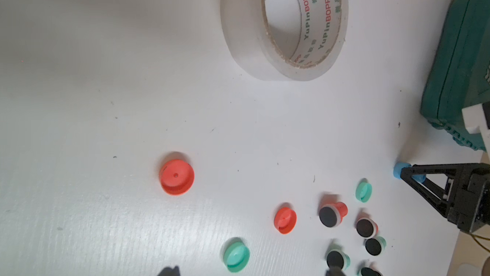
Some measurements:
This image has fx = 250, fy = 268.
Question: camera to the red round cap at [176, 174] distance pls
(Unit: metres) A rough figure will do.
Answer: 0.20

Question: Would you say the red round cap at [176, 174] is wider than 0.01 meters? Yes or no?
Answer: Yes.

